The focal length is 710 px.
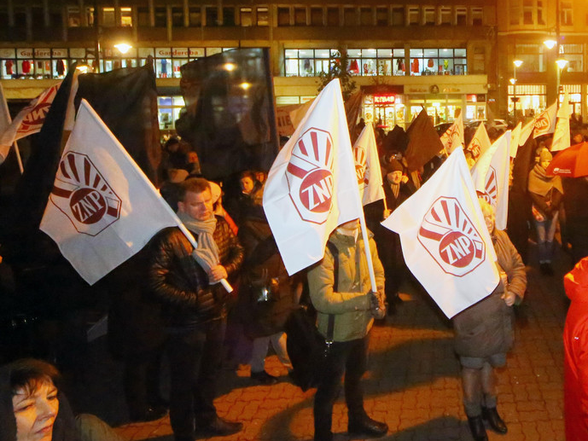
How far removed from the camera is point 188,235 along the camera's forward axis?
4.40m

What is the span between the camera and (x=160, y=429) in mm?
5653

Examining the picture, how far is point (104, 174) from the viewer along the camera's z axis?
4687 millimetres

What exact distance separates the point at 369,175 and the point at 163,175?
475 cm

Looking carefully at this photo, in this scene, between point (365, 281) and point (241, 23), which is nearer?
point (365, 281)

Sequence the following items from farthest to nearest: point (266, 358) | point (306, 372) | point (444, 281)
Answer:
1. point (266, 358)
2. point (306, 372)
3. point (444, 281)

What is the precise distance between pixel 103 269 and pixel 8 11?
53.4 meters

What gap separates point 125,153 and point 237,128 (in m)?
1.75

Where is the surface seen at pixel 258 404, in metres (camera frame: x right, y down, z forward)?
(-0.30, 1.56, 6.03)

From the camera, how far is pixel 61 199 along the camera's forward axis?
16.0 feet

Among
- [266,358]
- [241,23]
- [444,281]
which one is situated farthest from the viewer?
[241,23]

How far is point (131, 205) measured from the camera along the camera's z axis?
183 inches

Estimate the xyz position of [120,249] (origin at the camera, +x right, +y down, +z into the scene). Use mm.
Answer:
(-1103, 187, 4674)

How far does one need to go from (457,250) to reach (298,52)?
49.8 metres

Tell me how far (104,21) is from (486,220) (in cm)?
5194

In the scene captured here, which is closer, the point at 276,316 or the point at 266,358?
the point at 276,316

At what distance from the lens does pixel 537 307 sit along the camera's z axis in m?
8.58

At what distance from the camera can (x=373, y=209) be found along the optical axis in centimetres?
824

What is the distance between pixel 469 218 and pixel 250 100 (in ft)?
7.81

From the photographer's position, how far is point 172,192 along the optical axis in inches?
274

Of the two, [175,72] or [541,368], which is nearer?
[541,368]

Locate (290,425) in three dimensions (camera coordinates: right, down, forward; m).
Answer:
(-0.02, 1.60, 5.54)

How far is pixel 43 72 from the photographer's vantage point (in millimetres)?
52878
